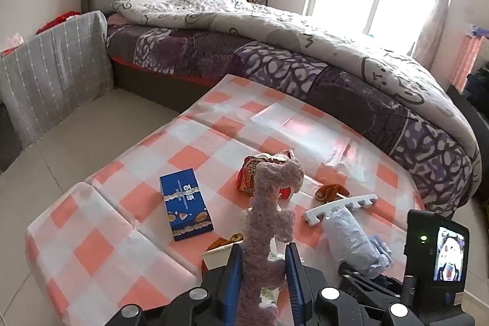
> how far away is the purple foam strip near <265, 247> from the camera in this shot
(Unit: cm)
11.4 centimetres
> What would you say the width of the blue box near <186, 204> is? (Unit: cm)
5.6 centimetres
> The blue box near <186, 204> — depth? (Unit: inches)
11.9 inches
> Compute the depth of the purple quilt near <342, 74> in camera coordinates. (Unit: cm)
55.2 centimetres
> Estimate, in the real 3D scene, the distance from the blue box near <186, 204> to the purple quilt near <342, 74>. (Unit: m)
0.549 metres
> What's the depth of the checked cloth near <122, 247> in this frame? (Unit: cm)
26.4 centimetres
